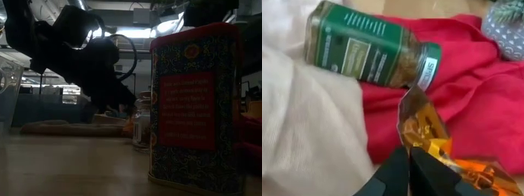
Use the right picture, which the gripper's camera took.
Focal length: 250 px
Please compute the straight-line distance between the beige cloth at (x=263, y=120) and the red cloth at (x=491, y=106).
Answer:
17.2cm
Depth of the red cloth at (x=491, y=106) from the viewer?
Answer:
20.9cm
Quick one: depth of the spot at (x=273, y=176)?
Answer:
10.7cm
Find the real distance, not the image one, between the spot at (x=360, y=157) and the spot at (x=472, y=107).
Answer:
11.0cm
